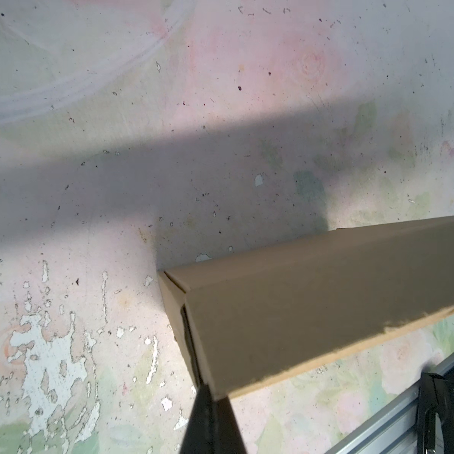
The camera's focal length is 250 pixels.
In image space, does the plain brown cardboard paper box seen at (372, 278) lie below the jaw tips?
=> no
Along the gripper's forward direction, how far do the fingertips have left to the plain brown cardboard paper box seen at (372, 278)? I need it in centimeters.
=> approx. 3.1 centimetres
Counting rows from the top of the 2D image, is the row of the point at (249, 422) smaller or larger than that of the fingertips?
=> larger
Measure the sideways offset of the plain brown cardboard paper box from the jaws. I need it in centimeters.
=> right by 7.2 centimetres
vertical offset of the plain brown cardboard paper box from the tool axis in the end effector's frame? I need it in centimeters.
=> up by 2.7 centimetres
